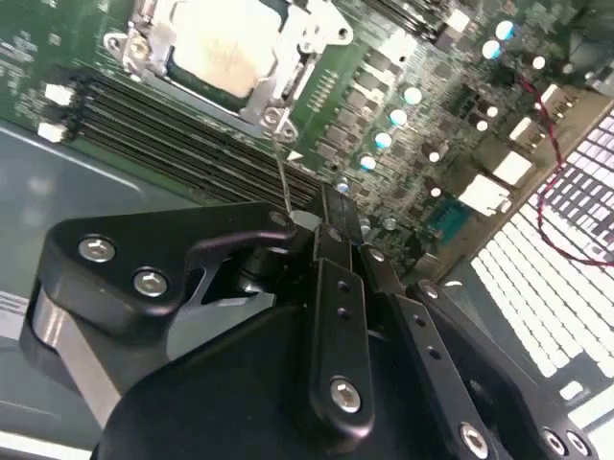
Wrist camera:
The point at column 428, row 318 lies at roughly 9.6 cm from the camera.
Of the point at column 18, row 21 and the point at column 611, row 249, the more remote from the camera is the point at column 18, row 21.
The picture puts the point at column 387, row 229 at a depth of 24.4 cm.
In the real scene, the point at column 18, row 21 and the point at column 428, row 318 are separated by 22.1 cm, point to point.
